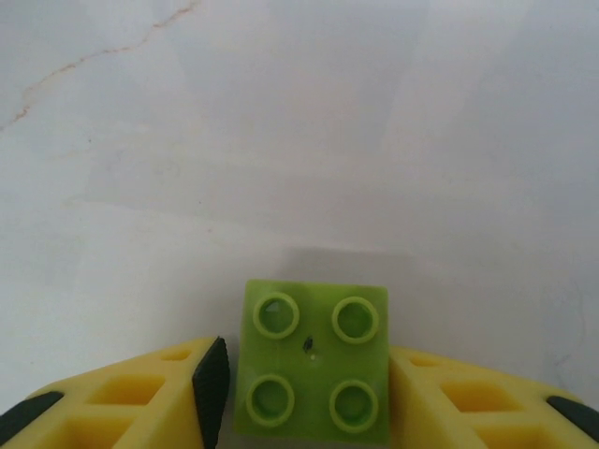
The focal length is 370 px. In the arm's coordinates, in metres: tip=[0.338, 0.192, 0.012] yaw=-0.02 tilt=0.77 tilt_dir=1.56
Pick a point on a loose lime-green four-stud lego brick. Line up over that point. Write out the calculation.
Loose lime-green four-stud lego brick: at (314, 360)
Going straight down, the gripper lands at: (302, 355)
Error right in the image ~ 0.002 m
Error up in the image ~ 0.000 m
Image right, in the arm's axes = (cos(yaw), sin(yaw)) = (cos(-0.02), sin(-0.02)) = (1.000, -0.020)
Image up, in the arm's axes = (-sin(yaw), cos(yaw)) = (0.020, 1.000)
Move = error right * image right + error up * image up = 0.002 * (1.000, -0.020) + 0.000 * (0.020, 1.000) = (0.002, 0.000) m
Target = tip + move = (0.338, 0.192) + (0.002, 0.000) = (0.340, 0.192) m
Distance to move = sqrt(0.002**2 + 0.000**2) = 0.002 m
Lined up to begin with (within 0.02 m)? 0.002 < 0.02, so yes
